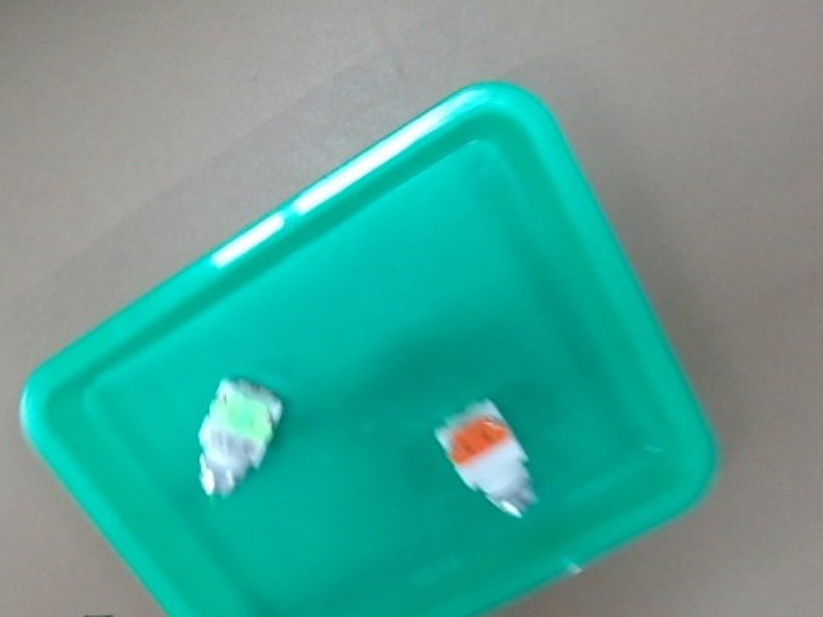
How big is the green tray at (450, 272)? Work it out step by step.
Actual size ≈ 32.7 cm
Opposite edges: (140, 577), (626, 264)
Size in the image = √((626 - 140)² + (577 - 264)²) = 578 px
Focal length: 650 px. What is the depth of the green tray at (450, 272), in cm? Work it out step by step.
Distance from the camera = focal length × actual size / size in the image = 650 × 32.7 / 578 = 36.8 cm
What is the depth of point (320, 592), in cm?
42.2
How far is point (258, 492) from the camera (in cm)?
40.4
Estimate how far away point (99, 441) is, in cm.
39.2
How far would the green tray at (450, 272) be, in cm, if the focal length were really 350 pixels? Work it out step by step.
Distance from the camera = focal length × actual size / size in the image = 350 × 32.7 / 578 = 19.8 cm
